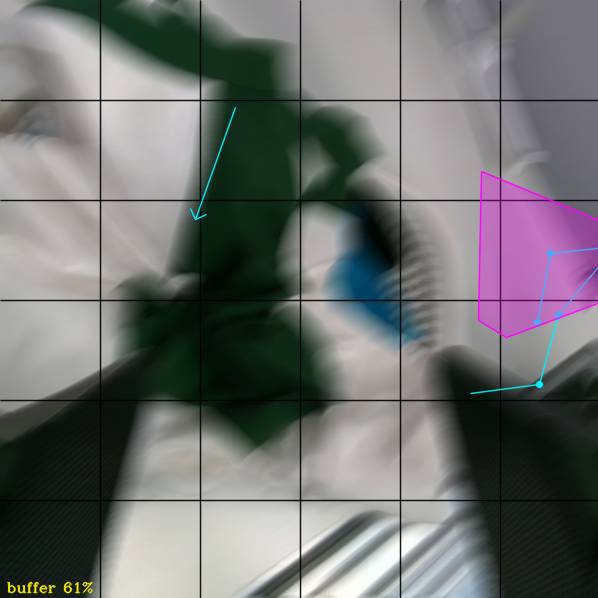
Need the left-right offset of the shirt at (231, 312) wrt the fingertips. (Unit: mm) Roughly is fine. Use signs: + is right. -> -32
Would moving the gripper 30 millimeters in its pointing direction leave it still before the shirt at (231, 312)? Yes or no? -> yes
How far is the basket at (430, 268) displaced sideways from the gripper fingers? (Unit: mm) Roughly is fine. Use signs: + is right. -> +117
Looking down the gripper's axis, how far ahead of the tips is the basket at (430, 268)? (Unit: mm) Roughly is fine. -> 207
